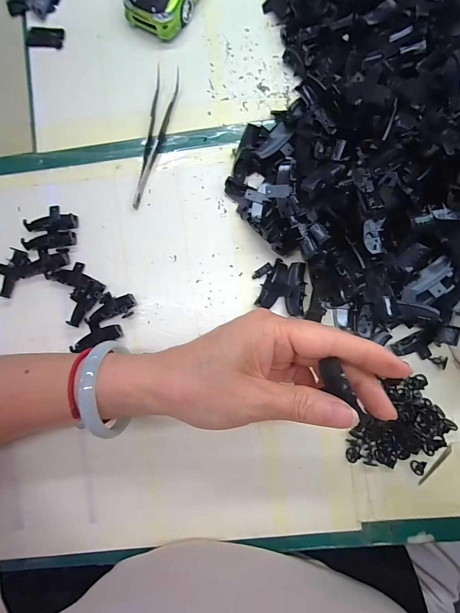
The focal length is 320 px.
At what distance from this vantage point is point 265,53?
0.895 feet

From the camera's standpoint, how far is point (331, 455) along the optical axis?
0.816 feet

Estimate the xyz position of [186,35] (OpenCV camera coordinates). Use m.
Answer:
(-0.037, -0.236, 0.276)

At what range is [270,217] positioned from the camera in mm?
248

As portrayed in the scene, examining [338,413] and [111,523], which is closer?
[338,413]

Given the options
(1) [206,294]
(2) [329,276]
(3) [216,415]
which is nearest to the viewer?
(3) [216,415]

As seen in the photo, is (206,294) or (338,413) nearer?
(338,413)

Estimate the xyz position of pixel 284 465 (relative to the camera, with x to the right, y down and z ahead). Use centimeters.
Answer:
(4.3, 12.5, 25.0)

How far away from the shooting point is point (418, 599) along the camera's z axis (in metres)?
0.324

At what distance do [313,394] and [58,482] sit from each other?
224mm

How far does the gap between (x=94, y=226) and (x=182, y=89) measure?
0.139m

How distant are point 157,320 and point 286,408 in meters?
0.137

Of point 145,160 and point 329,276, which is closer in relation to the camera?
point 329,276

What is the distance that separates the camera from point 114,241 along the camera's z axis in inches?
10.54

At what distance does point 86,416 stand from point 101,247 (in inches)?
5.67

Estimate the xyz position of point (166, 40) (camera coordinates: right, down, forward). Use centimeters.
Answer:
(-5.6, -23.2, 27.6)

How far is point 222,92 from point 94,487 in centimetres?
34.7

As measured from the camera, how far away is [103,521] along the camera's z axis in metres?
0.255

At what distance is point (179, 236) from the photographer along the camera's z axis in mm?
267

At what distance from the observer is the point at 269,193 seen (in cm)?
24.1

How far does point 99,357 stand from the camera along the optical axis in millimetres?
194

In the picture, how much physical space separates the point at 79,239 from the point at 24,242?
1.70 inches

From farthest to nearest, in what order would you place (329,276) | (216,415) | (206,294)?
(206,294) → (329,276) → (216,415)
